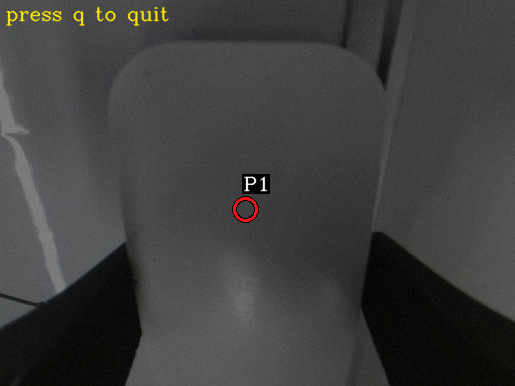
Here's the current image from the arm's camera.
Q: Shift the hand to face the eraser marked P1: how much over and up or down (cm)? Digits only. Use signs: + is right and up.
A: (-0.3, 2.7)
